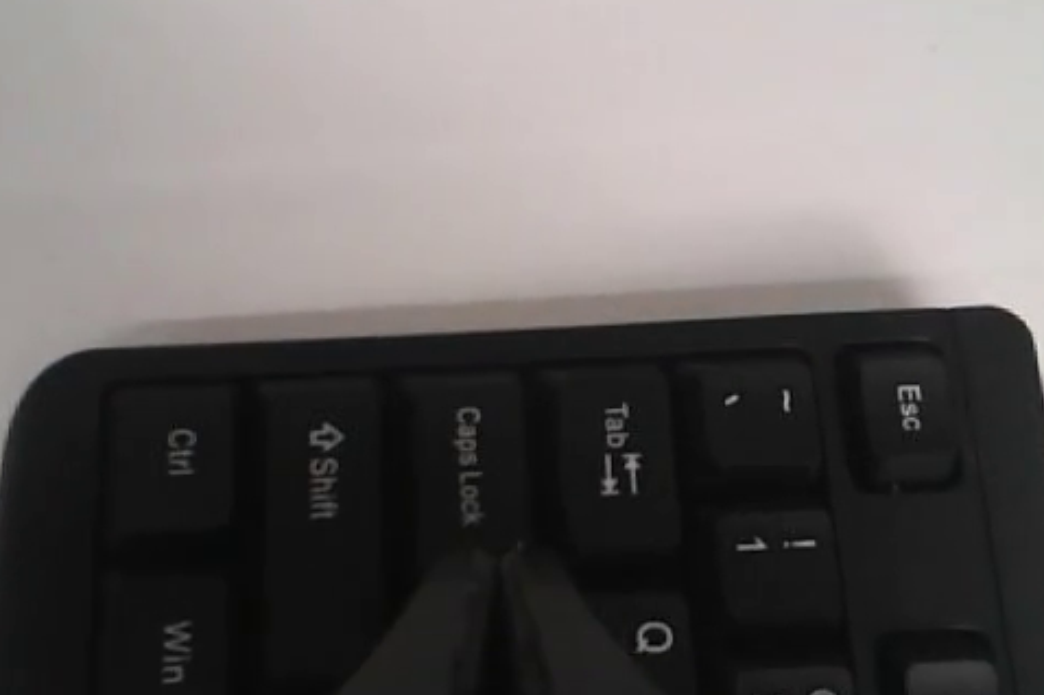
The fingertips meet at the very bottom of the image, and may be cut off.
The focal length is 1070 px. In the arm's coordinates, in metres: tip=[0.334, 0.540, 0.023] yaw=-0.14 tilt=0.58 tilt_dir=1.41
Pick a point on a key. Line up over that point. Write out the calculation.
Key: pixel (169, 433)
Where the gripper would land: (486, 671)
Offset right in the picture ≈ -0.042 m
Offset up in the picture ≈ 0.029 m
Picture right, in the arm's axes = (cos(yaw), sin(yaw)) = (cos(-0.14), sin(-0.14)) = (0.990, -0.140)
Picture up, in the arm's axes = (-sin(yaw), cos(yaw)) = (0.140, 0.990)
Move = offset right * picture right + offset up * picture up = -0.042 * (0.990, -0.140) + 0.029 * (0.140, 0.990) = (-0.038, 0.035) m
Target = tip + move = (0.334, 0.540) + (-0.038, 0.035) = (0.296, 0.575) m
Distance to move = sqrt((-0.038)^2 + 0.035^2) = 0.052 m
Lined up before moving (within 0.02 m)? 0.052 >= 0.02, so no
